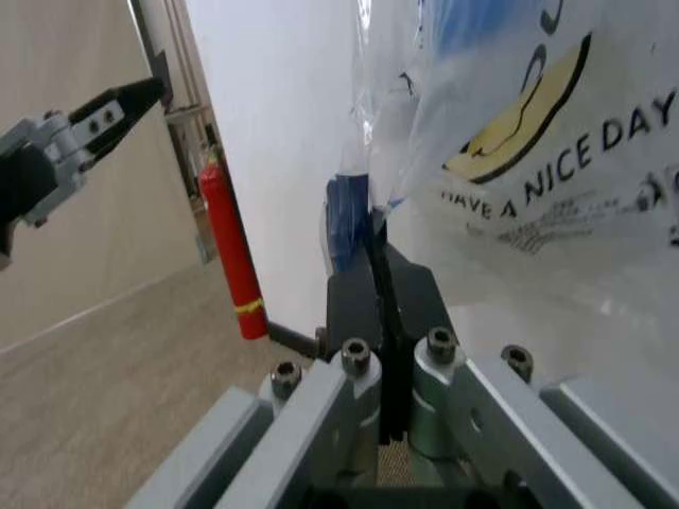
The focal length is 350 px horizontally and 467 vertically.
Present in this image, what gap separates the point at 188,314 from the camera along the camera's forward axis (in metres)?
1.404

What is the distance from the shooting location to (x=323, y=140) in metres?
0.661

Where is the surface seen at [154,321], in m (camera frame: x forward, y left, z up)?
(1.426, 0.758, -0.200)

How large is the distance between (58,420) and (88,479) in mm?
347

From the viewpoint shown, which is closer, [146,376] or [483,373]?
[483,373]

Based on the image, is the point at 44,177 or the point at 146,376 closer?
the point at 44,177

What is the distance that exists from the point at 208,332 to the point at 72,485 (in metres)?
0.507

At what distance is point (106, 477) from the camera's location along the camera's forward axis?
0.770 metres

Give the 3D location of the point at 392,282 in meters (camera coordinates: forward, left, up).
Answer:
(0.112, -0.018, -0.006)

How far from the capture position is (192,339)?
3.954 ft

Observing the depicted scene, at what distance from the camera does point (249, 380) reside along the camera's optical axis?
3.069 feet

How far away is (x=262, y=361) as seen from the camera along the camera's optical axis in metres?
0.995

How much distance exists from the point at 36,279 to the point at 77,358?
0.548 meters

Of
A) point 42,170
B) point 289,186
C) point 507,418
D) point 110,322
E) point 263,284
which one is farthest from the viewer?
point 110,322

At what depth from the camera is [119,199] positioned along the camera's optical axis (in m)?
1.760

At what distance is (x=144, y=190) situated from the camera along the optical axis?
5.964 feet

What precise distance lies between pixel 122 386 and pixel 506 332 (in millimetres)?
1106

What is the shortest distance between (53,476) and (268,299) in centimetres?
59.7

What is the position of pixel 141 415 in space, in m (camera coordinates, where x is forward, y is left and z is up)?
(0.925, 0.527, -0.319)

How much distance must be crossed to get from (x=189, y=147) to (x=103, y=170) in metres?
1.801

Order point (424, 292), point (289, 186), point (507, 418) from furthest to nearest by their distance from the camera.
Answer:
point (289, 186) > point (424, 292) > point (507, 418)

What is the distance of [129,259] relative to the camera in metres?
1.805

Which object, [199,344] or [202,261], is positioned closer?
[199,344]
